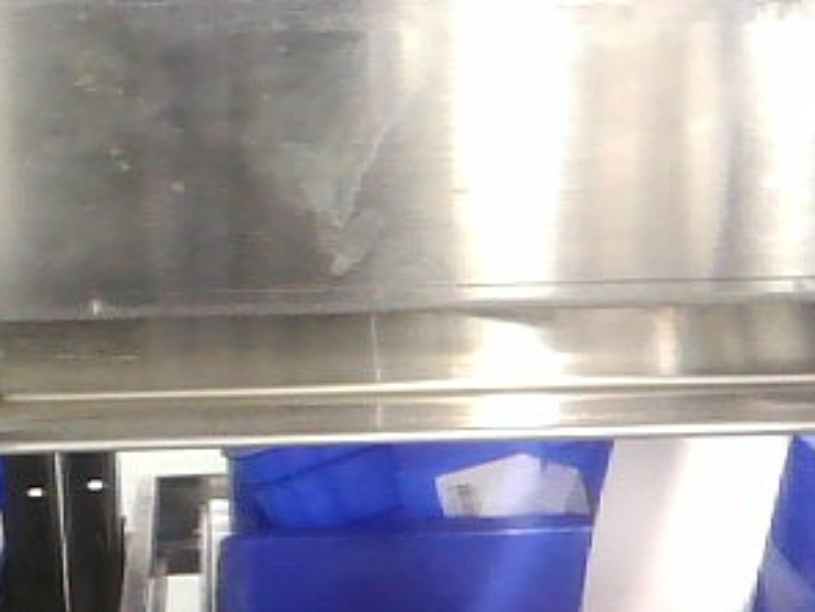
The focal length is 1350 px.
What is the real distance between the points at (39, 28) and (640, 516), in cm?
70.2
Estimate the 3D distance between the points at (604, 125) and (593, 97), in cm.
0.6
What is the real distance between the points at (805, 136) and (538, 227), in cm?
5.9
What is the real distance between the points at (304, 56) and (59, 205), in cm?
5.9
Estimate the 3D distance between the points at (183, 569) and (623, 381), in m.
1.098
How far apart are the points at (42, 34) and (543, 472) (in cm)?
73.0
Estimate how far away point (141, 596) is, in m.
1.166
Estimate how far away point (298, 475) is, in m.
0.939
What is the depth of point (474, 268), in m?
0.289
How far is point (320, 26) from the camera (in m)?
0.276
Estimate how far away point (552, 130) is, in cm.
28.2
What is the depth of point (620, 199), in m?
0.285
